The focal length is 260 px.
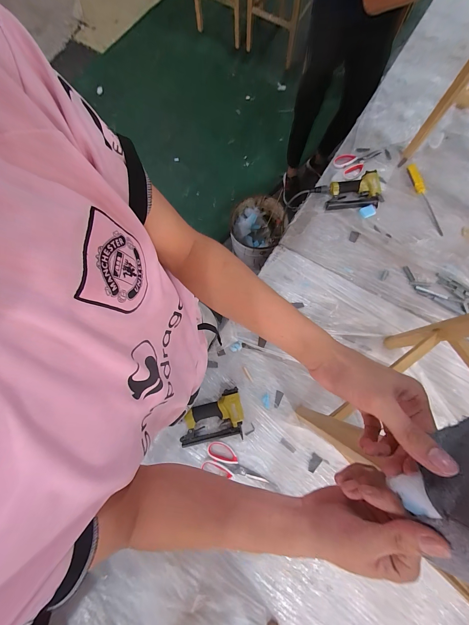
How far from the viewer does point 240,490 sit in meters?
0.313

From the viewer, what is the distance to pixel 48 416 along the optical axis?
169 mm

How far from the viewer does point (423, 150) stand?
0.971 m

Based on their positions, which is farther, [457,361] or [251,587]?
[457,361]

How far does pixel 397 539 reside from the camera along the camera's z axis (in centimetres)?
19.8

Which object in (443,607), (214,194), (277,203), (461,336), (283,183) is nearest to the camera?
(461,336)

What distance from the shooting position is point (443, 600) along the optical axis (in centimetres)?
65.2

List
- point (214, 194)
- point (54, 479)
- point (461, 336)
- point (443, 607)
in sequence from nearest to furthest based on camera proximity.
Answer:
1. point (54, 479)
2. point (461, 336)
3. point (443, 607)
4. point (214, 194)

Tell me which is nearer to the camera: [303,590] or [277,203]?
[303,590]

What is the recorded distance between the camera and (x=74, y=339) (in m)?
0.184

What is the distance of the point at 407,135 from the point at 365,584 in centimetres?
148.3

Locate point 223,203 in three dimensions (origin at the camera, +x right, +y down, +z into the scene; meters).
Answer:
(-0.081, -0.781, 1.847)

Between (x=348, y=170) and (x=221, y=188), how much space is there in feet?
3.363

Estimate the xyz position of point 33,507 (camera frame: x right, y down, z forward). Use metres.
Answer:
(-0.127, 0.123, 0.163)

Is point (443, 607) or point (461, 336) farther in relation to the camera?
point (443, 607)

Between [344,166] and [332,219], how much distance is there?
0.250 metres

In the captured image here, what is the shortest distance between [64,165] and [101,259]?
62 mm

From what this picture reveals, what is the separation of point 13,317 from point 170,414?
0.342m

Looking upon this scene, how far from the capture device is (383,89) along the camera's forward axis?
1071 millimetres

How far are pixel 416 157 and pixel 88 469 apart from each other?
1.307 meters

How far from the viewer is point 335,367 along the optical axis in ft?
0.824

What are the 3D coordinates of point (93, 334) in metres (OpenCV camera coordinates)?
(-0.107, 0.017, 0.197)

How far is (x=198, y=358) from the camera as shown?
19.94 inches
